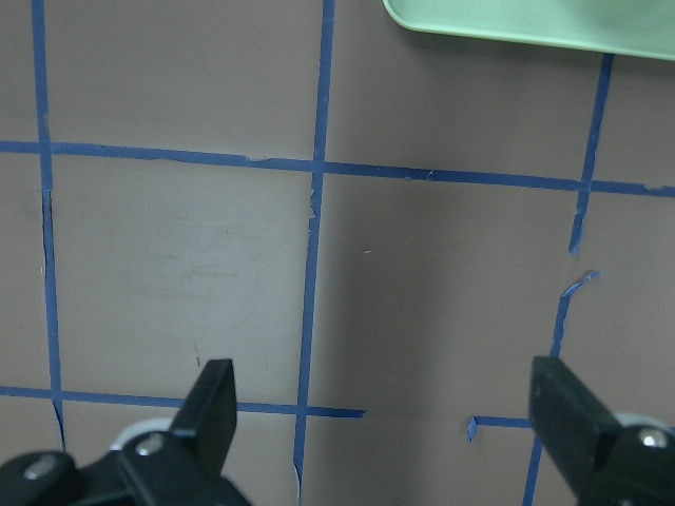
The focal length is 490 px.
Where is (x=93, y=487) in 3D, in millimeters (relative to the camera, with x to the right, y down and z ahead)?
(-49, 46, 96)

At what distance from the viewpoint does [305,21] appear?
40.3cm

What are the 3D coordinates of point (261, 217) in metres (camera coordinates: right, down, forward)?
(-0.075, -0.029, 0.436)

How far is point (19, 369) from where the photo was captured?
46.6 cm

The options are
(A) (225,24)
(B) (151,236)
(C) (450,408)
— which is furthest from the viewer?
(C) (450,408)

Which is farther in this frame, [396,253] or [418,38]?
[396,253]

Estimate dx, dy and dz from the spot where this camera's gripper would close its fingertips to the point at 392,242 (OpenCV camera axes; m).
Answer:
(0.030, -0.046, 0.286)

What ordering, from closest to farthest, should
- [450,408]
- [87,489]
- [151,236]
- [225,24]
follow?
[87,489], [225,24], [151,236], [450,408]

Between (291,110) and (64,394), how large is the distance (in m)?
0.346

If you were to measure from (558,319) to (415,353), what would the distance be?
138 mm

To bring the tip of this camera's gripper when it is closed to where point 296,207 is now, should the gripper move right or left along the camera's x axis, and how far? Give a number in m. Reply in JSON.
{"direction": "left", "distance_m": 0.055}

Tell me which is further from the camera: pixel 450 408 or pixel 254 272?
pixel 450 408

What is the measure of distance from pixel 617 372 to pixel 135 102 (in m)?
0.506

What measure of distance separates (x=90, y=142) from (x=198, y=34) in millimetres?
131

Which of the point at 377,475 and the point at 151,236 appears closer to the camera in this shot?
the point at 151,236

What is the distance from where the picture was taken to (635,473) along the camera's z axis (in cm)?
8.7

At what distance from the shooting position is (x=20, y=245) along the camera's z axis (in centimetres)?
43.9

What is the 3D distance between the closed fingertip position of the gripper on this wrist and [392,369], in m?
0.323

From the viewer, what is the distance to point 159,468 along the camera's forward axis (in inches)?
3.60

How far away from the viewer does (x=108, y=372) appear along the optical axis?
1.532 feet

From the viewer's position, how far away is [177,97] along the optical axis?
415 mm

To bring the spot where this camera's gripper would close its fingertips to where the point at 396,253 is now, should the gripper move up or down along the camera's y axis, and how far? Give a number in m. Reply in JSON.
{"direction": "up", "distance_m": 0.036}

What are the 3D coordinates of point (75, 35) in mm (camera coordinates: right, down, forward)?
(-223, -178, 404)

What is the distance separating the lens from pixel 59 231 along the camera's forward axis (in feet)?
1.434

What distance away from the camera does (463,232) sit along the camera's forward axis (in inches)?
17.47

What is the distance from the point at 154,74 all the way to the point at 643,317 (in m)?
0.491

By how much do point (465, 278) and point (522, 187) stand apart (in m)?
0.096
